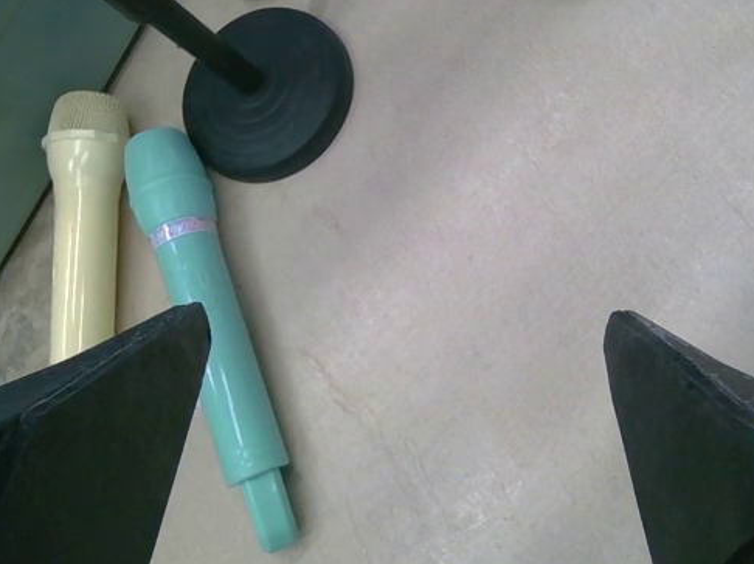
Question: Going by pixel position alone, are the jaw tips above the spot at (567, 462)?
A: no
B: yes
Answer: B

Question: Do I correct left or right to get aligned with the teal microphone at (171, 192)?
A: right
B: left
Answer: B

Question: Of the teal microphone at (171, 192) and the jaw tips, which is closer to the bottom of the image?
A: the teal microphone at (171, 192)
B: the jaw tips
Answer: B

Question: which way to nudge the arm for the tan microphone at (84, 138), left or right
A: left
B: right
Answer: A

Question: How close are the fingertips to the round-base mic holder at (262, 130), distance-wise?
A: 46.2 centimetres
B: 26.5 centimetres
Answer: B

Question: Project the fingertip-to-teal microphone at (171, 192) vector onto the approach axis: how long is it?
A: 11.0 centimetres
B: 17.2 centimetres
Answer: B

